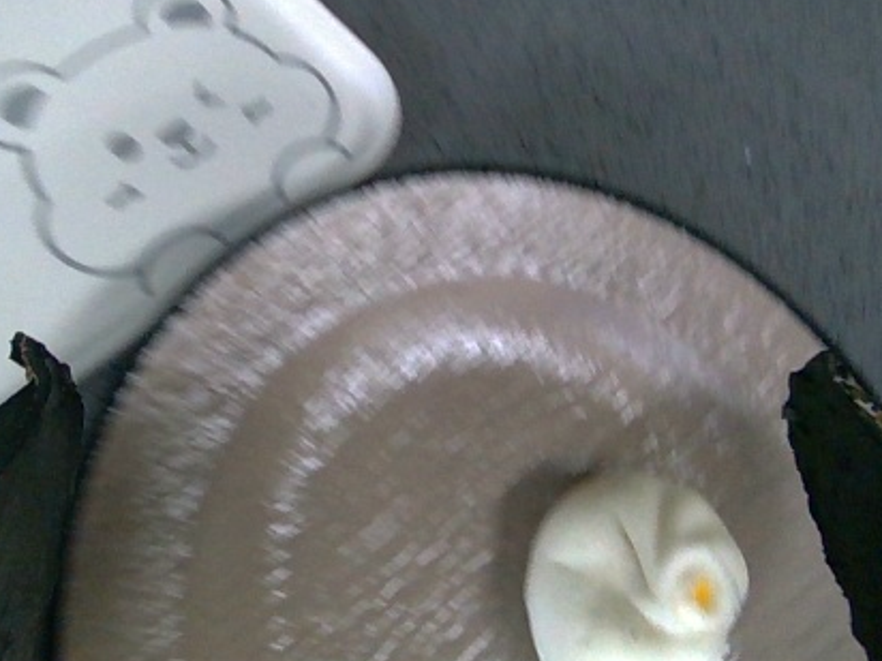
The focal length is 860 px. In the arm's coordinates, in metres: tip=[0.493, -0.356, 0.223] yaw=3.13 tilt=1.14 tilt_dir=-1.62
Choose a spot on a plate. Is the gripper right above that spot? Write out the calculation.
Plate: pixel (373, 443)
Going straight down, the gripper lands at: (325, 608)
Error right in the image ≈ 0.011 m
Error up in the image ≈ 0.039 m
Image right, in the arm's axes = (cos(yaw), sin(yaw)) = (cos(3.13), sin(3.13)) = (-1.000, 0.012)
Image up, in the arm's axes = (-sin(yaw), cos(yaw)) = (-0.012, -1.000)
Move = error right × image right + error up × image up = 0.011 × (-1.000, 0.012) + 0.039 × (-0.012, -1.000) = (-0.011, -0.039) m
Target = tip + move = (0.493, -0.356) + (-0.011, -0.039) = (0.482, -0.395) m
Length of the move = √((-0.011)² + (-0.039)²) = 0.041 m
Lined up (within 0.02 m)? 0.041 ≥ 0.02, so no
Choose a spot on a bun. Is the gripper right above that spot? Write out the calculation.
Bun: pixel (632, 591)
Going straight down, the gripper lands at: (325, 608)
Error right in the image ≈ 0.071 m
Error up in the image ≈ 0.004 m
Image right, in the arm's axes = (cos(yaw), sin(yaw)) = (cos(3.13), sin(3.13)) = (-1.000, 0.012)
Image up, in the arm's axes = (-sin(yaw), cos(yaw)) = (-0.012, -1.000)
Move = error right × image right + error up × image up = 0.071 × (-1.000, 0.012) + 0.004 × (-0.012, -1.000) = (-0.071, -0.003) m
Target = tip + move = (0.493, -0.356) + (-0.071, -0.003) = (0.422, -0.359) m
Length of the move = √((-0.071)² + (-0.003)²) = 0.071 m
Lined up (within 0.02 m)? 0.071 ≥ 0.02, so no
